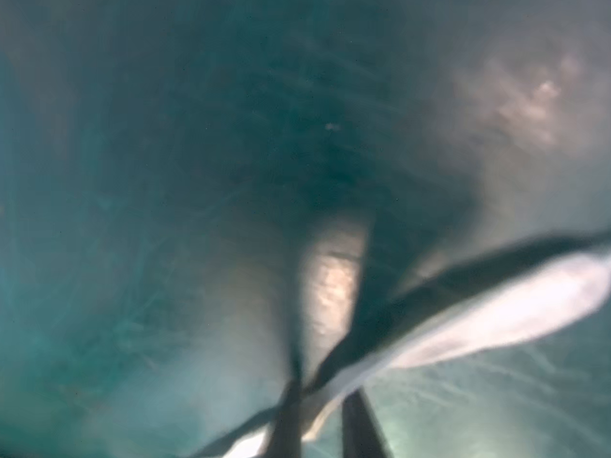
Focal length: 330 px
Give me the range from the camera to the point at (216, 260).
7.5 centimetres
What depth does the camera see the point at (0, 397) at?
12.5 centimetres
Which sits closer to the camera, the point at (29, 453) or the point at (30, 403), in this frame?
the point at (30, 403)
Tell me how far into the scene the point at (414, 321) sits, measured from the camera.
7.8 centimetres
